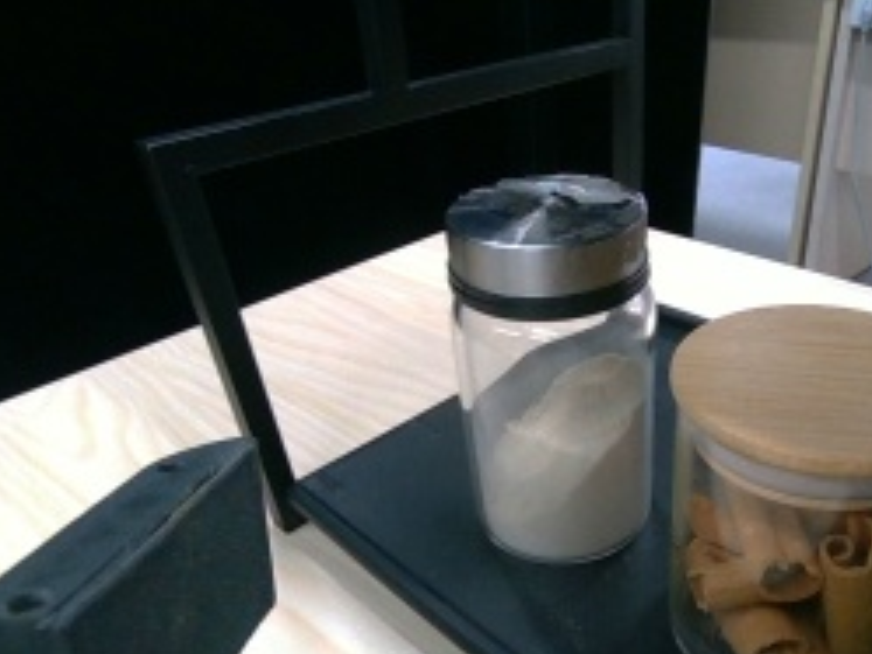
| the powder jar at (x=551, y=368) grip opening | 5.3 cm |
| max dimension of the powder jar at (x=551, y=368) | 11.1 cm |
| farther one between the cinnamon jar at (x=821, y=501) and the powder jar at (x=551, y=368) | the powder jar |
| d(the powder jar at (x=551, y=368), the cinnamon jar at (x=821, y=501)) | 7.3 cm |
